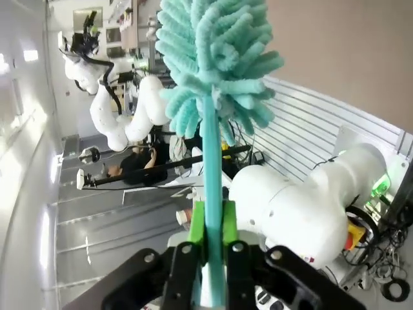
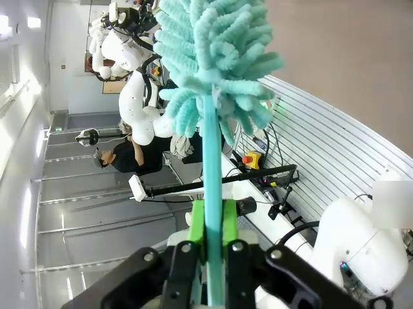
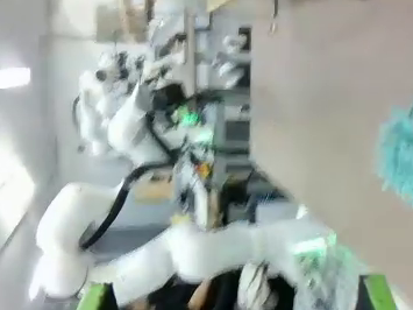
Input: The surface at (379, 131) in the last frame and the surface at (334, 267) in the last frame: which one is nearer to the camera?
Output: The surface at (379, 131) in the last frame
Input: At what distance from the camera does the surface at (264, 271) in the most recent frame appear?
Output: Approximately 7.8 feet
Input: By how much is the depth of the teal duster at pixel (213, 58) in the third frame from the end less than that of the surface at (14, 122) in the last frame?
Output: 14.1 feet
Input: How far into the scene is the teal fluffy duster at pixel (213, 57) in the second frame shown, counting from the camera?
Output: Approximately 0.4 feet
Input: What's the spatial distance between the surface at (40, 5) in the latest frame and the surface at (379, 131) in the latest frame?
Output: Approximately 19.6 feet
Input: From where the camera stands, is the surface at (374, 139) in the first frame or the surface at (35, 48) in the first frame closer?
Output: The surface at (374, 139) in the first frame
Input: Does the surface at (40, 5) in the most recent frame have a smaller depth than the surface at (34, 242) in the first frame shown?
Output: No
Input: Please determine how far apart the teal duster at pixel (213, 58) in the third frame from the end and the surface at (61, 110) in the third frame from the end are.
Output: Approximately 22.3 feet
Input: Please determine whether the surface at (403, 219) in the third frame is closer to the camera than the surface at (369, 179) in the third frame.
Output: Yes
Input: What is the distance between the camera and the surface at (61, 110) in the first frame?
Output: Approximately 17.9 feet
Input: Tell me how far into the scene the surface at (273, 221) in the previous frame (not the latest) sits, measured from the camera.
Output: Approximately 3.2 feet
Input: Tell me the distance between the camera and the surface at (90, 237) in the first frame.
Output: Approximately 10.2 feet
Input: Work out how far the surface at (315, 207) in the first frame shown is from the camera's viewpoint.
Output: Approximately 1.1 feet
